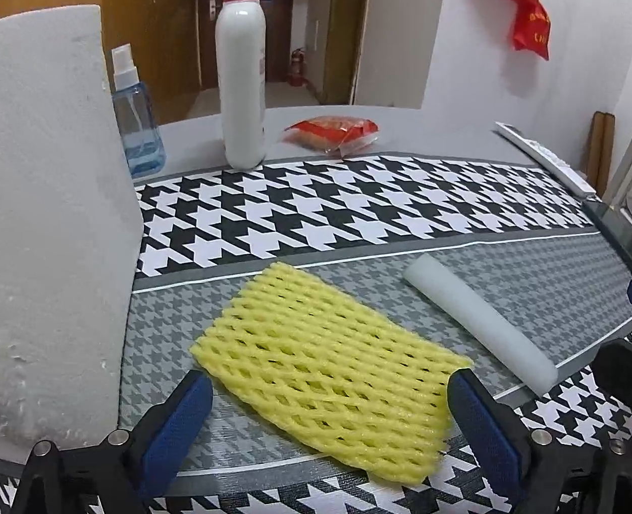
farthest of the point at x=504, y=92 and the point at x=453, y=367: the point at x=504, y=92
the point at x=268, y=56 depth estimate: 3.02 m
the point at x=101, y=405 z distance from camera: 0.10 m
the point at x=445, y=35 distance to camera: 0.93 m
depth to the point at x=282, y=384: 0.11 m
the point at x=344, y=65 range from camera: 2.29 m
Distance (the point at x=344, y=65, the point at x=445, y=35): 1.58 m
measured distance the point at x=268, y=56 to the point at x=453, y=367: 3.81 m
